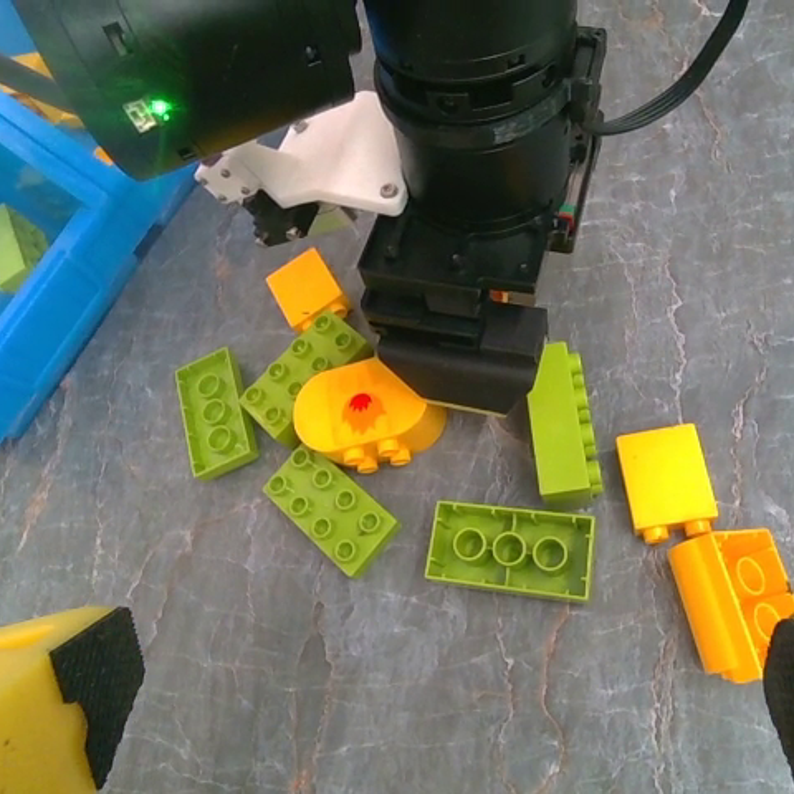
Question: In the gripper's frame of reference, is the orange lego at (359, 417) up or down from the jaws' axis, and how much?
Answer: down 0.058 m

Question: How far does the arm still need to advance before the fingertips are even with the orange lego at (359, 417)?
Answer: about 0.180 m

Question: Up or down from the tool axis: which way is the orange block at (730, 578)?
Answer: down

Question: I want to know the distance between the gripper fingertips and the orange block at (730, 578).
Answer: about 0.163 m

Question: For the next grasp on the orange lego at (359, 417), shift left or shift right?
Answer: left

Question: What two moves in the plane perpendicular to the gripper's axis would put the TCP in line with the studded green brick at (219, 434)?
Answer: left 0.117 m; down 0.085 m

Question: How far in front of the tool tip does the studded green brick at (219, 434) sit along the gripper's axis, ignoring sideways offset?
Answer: about 0.213 m

